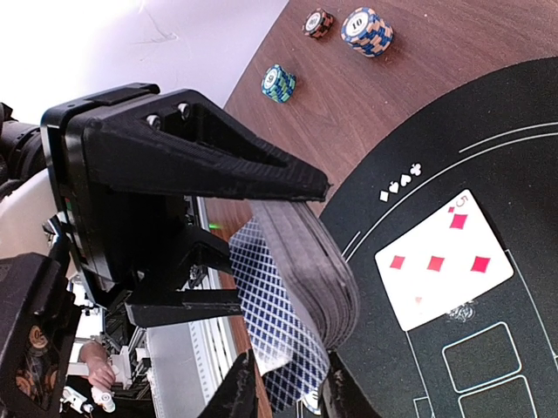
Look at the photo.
Query: The surface at column 47, row 340 is how far from the surface at column 392, row 236? Roughly is fine. Tell me briefly.
Result: My estimate is 8 inches.
Query: For this image, determine the depth of the surface at column 404, row 390. Roughly is fine. Tell me briefly.
Result: Around 7 inches.
Query: Give the depth of the surface at column 392, row 236 relative to the camera. Roughly is fine. Tell me briefly.
Result: Approximately 8 inches.
Query: What's the z-distance of the surface at column 432, row 392 from the camera? Roughly is fine. Tell me briefly.
Result: 6 inches, roughly.
Query: does the surface at column 47, row 340 sit closer to the lens than the surface at column 222, row 97 does
Result: yep
Query: Would the surface at column 149, row 325 be farther from the viewpoint than the surface at column 336, row 202?
Result: nope
